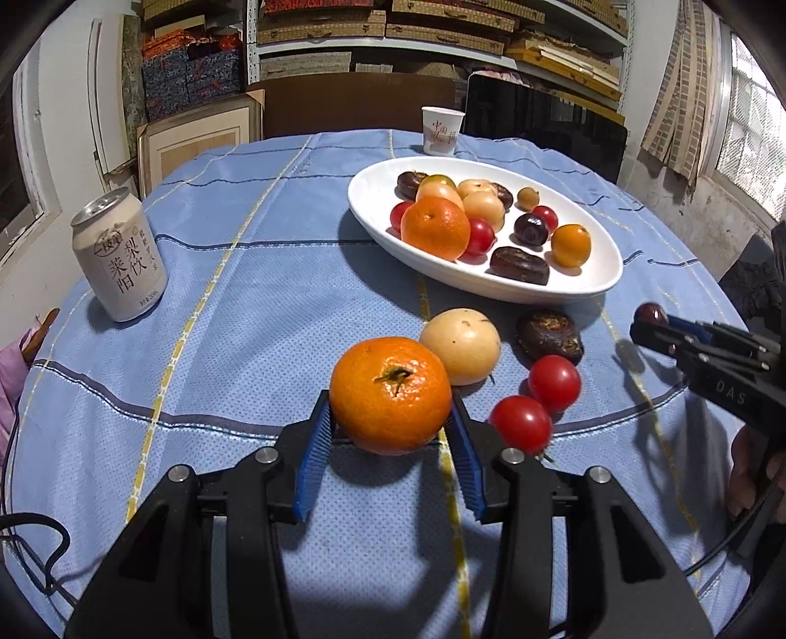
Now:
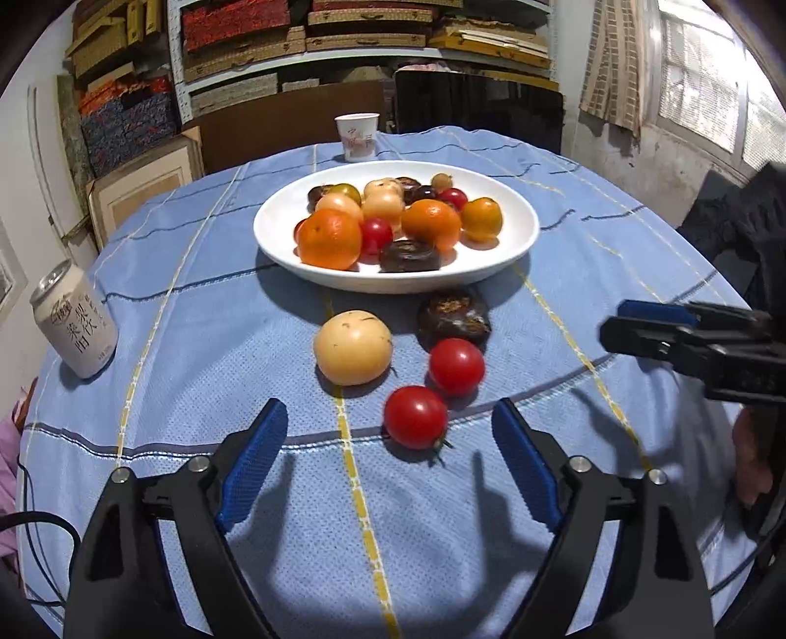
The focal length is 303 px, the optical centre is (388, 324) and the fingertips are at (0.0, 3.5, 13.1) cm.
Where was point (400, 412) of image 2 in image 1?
[510, 420]
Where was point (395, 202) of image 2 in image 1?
[497, 206]
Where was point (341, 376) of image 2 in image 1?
[451, 375]
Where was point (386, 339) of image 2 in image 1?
[498, 345]
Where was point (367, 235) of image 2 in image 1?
[471, 234]
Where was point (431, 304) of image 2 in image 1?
[534, 318]
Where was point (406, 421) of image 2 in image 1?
[516, 430]
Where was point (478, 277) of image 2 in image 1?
[572, 300]
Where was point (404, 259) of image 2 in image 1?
[523, 268]
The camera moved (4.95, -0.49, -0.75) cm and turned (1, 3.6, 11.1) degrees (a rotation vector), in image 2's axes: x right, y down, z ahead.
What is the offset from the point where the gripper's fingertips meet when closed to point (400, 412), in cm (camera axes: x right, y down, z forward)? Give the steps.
In image 1: (510, 420)
Lens distortion: too large to triangulate
Depth by eye ~ 12.8 cm
Right of the camera = (x - centre x) * depth / focal length = (400 - 388) * 12.8 / 303 = 0.5 cm
Down from the camera = (y - centre y) * depth / focal length = (412 - 324) * 12.8 / 303 = 3.7 cm
From the fingertips = (right, down, depth) - fingertips = (0.5, 3.7, 12.8) - (0.0, 3.5, 13.1) = (0.5, 0.2, -0.3) cm
Is that point where the fingertips would close? yes
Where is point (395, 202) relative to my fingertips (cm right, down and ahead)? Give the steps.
In image 1: (497, 206)
Lens distortion: too large to triangulate
Depth by eye ~ 23.6 cm
Right of the camera ~ 0.6 cm
Down from the camera ~ -10.1 cm
From the fingertips = (right, down, depth) - fingertips = (0.6, -10.1, 23.6) - (0.0, 3.5, 13.1) = (0.6, -13.6, 10.5) cm
Is that point where the fingertips would close? no
